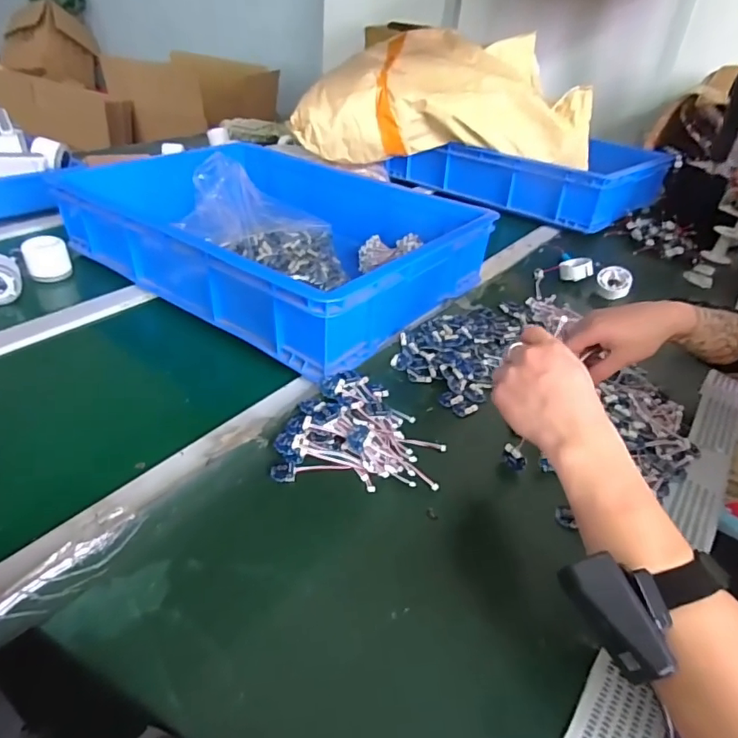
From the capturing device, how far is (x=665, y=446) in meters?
0.567

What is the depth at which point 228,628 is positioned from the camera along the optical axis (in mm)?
381

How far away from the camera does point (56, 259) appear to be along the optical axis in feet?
2.573

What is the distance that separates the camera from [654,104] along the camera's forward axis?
4.738ft

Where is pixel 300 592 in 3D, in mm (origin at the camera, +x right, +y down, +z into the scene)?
(-55, 180, 415)

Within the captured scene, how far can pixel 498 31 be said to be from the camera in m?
1.730

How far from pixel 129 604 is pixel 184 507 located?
89 mm

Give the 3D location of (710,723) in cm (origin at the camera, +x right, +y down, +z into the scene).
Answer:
(19.5, 20.3, 29.4)

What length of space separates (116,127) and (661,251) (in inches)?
86.69

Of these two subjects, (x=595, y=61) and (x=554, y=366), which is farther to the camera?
(x=595, y=61)

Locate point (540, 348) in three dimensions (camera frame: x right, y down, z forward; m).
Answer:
(0.147, -0.017, 0.440)

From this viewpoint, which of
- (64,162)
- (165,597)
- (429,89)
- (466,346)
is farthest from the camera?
(429,89)

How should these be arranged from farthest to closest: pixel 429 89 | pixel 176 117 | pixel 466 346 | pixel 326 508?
pixel 176 117 → pixel 429 89 → pixel 466 346 → pixel 326 508

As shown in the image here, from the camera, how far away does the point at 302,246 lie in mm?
809

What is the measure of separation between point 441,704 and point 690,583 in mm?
185

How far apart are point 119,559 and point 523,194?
41.26 inches

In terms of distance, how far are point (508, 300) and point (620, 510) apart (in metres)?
0.527

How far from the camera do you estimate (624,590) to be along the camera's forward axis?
1.014 feet

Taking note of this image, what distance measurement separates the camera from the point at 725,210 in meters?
1.164

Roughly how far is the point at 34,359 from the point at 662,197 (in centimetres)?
139.1

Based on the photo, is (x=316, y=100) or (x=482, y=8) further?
(x=482, y=8)

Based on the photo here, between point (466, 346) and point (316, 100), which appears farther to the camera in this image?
point (316, 100)

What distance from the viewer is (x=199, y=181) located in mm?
824
